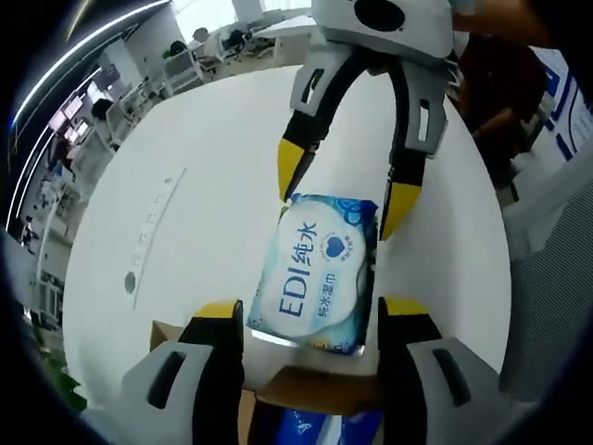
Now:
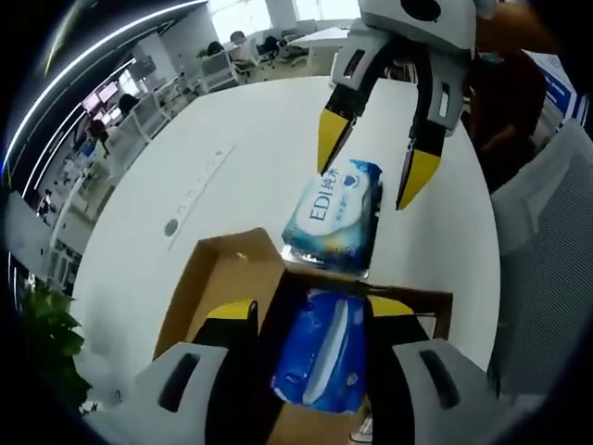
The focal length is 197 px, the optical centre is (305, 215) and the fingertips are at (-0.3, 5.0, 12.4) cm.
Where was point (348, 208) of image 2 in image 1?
[337, 295]
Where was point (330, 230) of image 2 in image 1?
[311, 330]
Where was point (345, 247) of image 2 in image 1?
[333, 345]
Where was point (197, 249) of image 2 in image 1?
[154, 331]
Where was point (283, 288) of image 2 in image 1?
[260, 412]
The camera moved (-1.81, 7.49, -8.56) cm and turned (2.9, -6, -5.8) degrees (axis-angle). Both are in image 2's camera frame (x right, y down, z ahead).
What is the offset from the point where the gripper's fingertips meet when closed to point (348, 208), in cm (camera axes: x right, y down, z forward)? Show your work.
Same point in image 1: (337, 295)
Lens distortion: small
Corrected for the turn = (337, 295) rotated by (-2.9, 6, 5.8) degrees = (350, 313)
Shift in y = 313 - 208 = 105 px
Pixels from centre = 313 - 215 = 98 px
Depth = (focal length * move down - pixels from centre * move ahead) / shift = (197 * 7.49 - 98 * (-8.56)) / 105 = (1475.53 - (-838.88)) / 105 = 2314.41 / 105 = 22.0 cm
Right of the camera ~ 5.0 cm
Down from the camera ~ -0.9 cm
From the fingertips = (right, down, depth) - fingertips = (5.0, -0.9, 22.0) - (-0.3, 5.0, 12.4) = (5.3, -5.9, 9.6) cm
Would closing now pinch that exact spot? no
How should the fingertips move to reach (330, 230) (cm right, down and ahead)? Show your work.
Same point in image 1: (311, 330)
Lens distortion: too large to triangulate
Depth by eye ~ 20.6 cm
Right of the camera = (x - centre x) * depth / focal length = (330 - 305) * 20.6 / 197 = 2.6 cm
Down from the camera = (y - centre y) * depth / focal length = (230 - 215) * 20.6 / 197 = 1.6 cm
From the fingertips = (right, down, depth) - fingertips = (2.6, 1.6, 20.6) - (-0.3, 5.0, 12.4) = (2.9, -3.4, 8.2) cm
Would closing now pinch that exact spot? no
